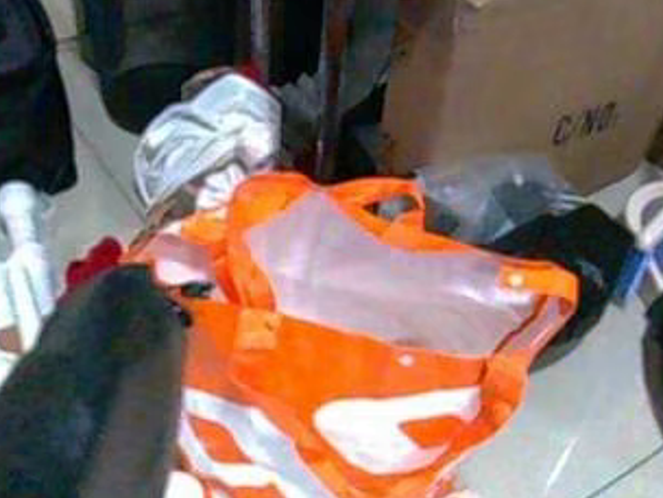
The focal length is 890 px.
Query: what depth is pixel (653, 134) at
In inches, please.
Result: 49.7 in
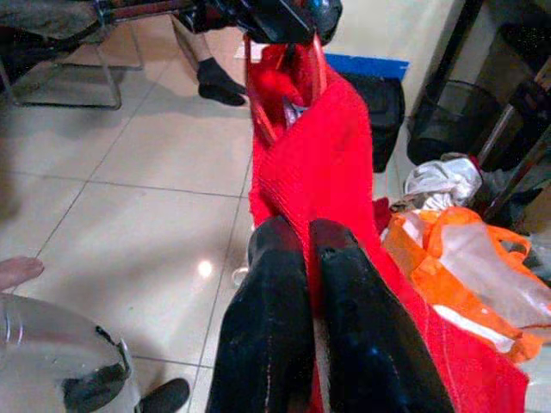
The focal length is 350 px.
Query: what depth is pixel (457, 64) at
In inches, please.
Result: 49.4 in
